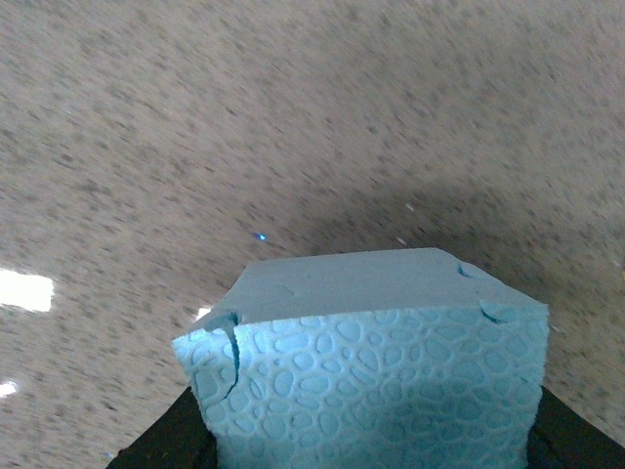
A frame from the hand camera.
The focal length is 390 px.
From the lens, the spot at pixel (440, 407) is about 67 millimeters away.
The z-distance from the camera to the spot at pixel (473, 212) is 152 millimeters.
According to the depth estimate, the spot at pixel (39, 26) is 169 millimeters from the camera.
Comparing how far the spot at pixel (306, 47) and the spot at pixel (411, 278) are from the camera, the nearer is the spot at pixel (411, 278).
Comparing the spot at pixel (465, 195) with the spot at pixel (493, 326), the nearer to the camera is the spot at pixel (493, 326).
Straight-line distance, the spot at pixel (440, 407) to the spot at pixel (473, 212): 102 millimeters.
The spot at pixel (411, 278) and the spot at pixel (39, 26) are 194 millimeters apart.
